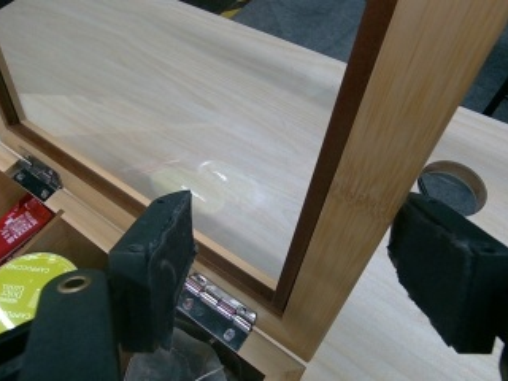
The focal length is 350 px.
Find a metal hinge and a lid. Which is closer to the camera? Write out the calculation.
Metal hinge: at (211, 307), depth ~ 15.8 cm
Lid: at (153, 97), depth ~ 33.3 cm
Depths: 15.8 < 33.3
Closer: metal hinge
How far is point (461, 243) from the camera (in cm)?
6.8
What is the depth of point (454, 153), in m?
0.279
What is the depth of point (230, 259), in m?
0.151
